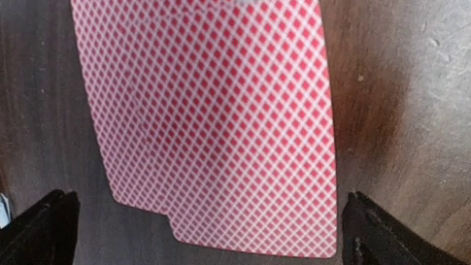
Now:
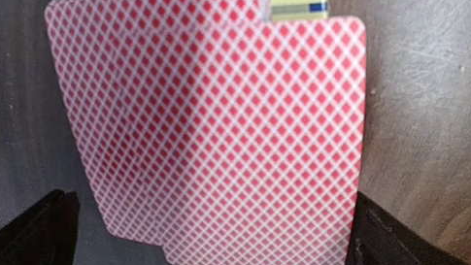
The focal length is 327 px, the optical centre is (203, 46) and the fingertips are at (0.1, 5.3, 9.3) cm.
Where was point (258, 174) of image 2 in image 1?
[243, 142]
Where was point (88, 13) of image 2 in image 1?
out of view
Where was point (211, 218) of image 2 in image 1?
[208, 189]
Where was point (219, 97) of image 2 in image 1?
[204, 71]
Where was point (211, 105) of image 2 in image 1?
[198, 78]
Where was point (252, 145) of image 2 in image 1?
[235, 113]
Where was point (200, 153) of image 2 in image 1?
[193, 124]
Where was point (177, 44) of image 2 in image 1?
[171, 24]
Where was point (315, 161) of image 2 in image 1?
[291, 128]
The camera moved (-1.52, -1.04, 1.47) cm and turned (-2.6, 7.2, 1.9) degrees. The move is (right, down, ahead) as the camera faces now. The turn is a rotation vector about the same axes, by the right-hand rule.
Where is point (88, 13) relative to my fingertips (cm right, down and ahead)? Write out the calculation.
In image 1: out of view, so can't triangulate
Estimated depth ≈ 8.5 cm
Right of the camera = (x − centre x) × depth / focal length = (88 − 203) × 8.5 / 327 = -3.0 cm
Down from the camera = (y − centre y) × depth / focal length = (13 − 46) × 8.5 / 327 = -0.9 cm
Offset = (right, down, depth) − fingertips = (-3.0, -0.9, 8.5) − (0.1, 5.3, 9.3) = (-3.1, -6.2, -0.8) cm
Between the fingers? no
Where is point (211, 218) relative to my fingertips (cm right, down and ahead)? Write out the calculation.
In image 1: (208, 189)
Lens distortion: too large to triangulate
Estimated depth ≈ 9.0 cm
Right of the camera ≈ 0.2 cm
Down from the camera ≈ 5.3 cm
Offset = (right, down, depth) − fingertips = (0.2, 5.3, 9.0) − (0.1, 5.3, 9.3) = (0.1, 0.0, -0.3) cm
Between the fingers? yes
